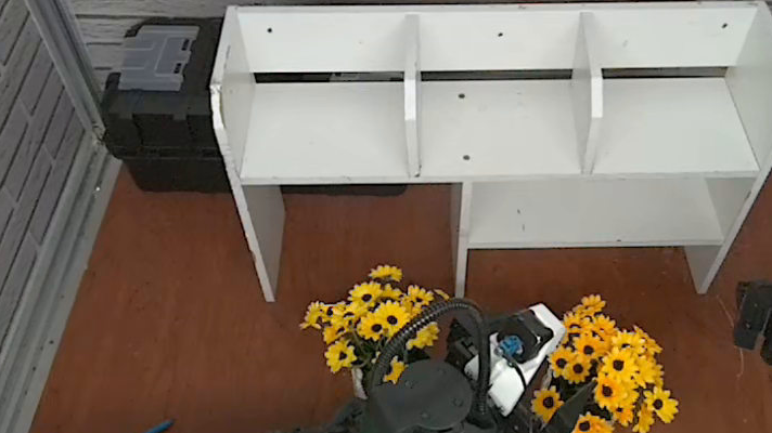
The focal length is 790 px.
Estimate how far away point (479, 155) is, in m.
0.854
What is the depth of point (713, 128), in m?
0.885
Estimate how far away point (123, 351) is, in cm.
98.3
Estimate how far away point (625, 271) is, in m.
1.061
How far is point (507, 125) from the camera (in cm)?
89.4
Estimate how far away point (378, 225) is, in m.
1.107
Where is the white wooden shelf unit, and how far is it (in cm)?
(560, 121), 89.4 cm
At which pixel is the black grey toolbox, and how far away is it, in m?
(157, 110), 1.026 m
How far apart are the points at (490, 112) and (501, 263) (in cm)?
25.5
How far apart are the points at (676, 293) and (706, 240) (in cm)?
11.3
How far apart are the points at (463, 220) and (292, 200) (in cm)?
31.9
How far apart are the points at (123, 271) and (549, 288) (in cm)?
57.6
